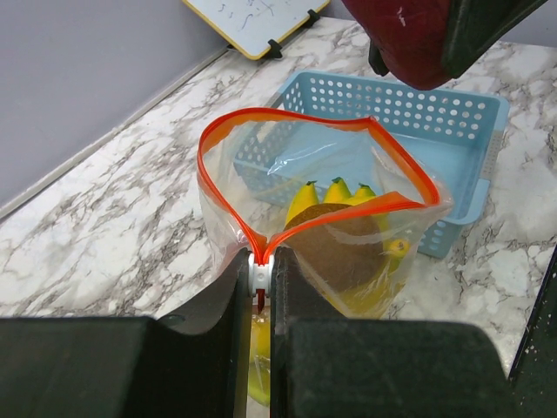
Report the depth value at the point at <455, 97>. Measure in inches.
17.2in.
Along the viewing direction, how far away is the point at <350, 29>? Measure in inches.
29.7in.
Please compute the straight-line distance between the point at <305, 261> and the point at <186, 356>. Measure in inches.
4.6in.
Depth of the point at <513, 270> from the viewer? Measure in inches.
14.3in.
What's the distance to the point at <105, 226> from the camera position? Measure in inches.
20.1in.
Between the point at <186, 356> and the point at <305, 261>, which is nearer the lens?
The point at <186, 356>.
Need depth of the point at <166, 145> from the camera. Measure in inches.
23.9in.
